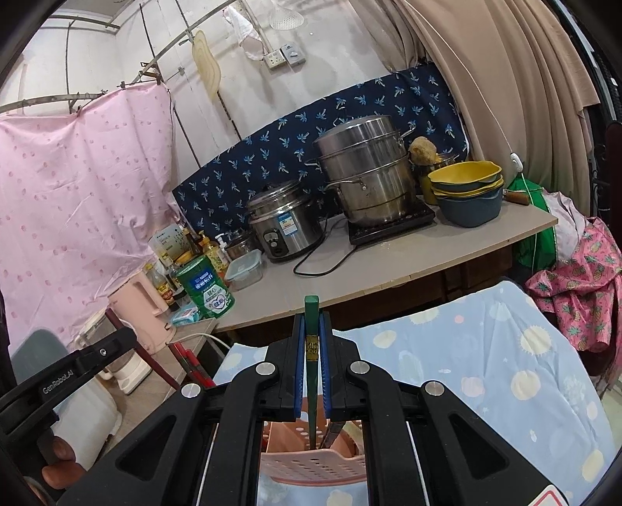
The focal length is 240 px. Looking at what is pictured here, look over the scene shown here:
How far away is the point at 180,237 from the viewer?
1137mm

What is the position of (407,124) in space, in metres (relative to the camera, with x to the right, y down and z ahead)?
(0.399, -0.577, 0.844)

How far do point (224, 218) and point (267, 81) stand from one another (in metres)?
0.74

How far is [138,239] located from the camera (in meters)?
0.91

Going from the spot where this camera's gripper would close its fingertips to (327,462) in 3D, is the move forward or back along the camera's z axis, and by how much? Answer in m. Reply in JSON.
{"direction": "forward", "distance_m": 0.040}

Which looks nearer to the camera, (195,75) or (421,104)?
(421,104)

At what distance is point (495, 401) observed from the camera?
0.21m

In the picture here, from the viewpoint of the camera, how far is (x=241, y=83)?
3.037 ft

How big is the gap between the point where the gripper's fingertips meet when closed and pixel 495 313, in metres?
0.40

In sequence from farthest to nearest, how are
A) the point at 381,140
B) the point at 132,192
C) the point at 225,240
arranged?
the point at 225,240
the point at 132,192
the point at 381,140

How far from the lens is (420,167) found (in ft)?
2.48

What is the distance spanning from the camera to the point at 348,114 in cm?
86.6

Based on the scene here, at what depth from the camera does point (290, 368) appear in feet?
0.26

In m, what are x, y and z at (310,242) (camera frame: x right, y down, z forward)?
(-0.007, -0.071, 0.888)

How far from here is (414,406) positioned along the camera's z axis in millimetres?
61

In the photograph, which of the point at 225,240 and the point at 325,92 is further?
the point at 225,240

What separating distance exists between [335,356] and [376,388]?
2.4 cm

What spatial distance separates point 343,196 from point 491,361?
59.8 centimetres

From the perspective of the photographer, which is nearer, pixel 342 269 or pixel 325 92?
pixel 342 269

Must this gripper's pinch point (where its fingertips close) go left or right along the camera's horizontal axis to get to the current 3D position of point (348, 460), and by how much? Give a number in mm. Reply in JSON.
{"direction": "right", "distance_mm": 33}

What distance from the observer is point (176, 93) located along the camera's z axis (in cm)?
94.2

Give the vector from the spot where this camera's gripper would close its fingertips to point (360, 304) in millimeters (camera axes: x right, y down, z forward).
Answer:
(126, 79, 500)

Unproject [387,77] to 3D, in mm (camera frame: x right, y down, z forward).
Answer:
(315, -779, 764)

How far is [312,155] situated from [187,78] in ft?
2.88

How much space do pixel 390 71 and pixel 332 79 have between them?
0.28m

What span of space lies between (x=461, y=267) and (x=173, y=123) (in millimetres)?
1518

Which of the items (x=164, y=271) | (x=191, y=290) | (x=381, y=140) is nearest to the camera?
(x=381, y=140)
